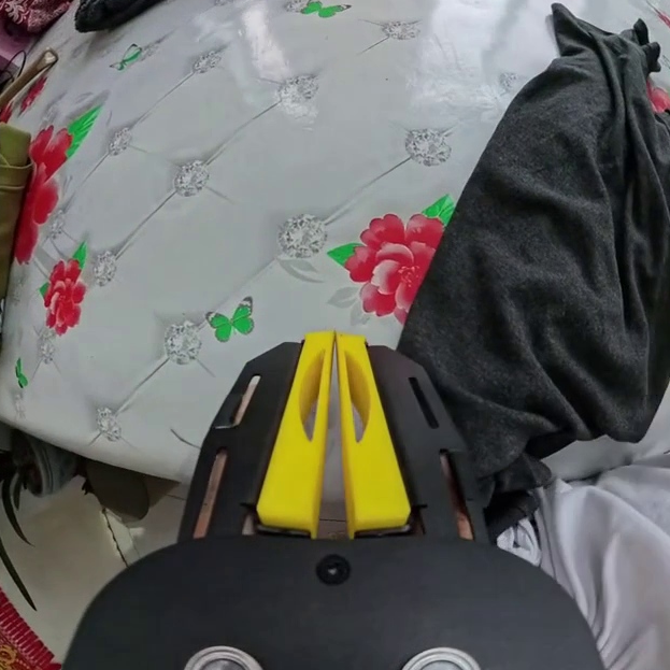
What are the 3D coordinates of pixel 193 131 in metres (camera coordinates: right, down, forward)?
(-0.137, -0.194, 0.233)

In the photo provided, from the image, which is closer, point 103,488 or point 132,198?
point 132,198

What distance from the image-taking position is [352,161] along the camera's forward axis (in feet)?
0.711

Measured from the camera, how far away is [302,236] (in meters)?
0.222

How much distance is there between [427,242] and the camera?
0.212m

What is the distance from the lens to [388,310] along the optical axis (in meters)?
0.214

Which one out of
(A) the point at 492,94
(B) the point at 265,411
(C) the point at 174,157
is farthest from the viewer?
(C) the point at 174,157

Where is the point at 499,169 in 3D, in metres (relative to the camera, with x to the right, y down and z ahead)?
(0.130, -0.131, 0.197)

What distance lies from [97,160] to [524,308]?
1.480ft

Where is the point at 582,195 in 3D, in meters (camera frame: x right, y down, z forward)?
(0.206, -0.117, 0.185)

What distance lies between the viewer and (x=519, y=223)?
0.197 meters

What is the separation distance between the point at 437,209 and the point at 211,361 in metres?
0.211

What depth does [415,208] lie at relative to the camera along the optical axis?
0.697 feet

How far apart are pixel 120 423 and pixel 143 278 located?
0.454ft

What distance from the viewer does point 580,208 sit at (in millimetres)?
185

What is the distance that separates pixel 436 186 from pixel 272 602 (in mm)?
251

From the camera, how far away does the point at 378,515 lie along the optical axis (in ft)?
0.200

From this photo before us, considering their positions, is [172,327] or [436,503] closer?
[436,503]

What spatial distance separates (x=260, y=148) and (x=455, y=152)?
16.2 cm

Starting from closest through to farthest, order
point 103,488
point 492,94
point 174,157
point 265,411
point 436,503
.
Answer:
point 436,503
point 265,411
point 492,94
point 174,157
point 103,488

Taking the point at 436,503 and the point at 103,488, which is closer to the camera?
the point at 436,503

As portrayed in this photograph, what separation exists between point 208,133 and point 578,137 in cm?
34.0

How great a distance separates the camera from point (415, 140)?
210 mm
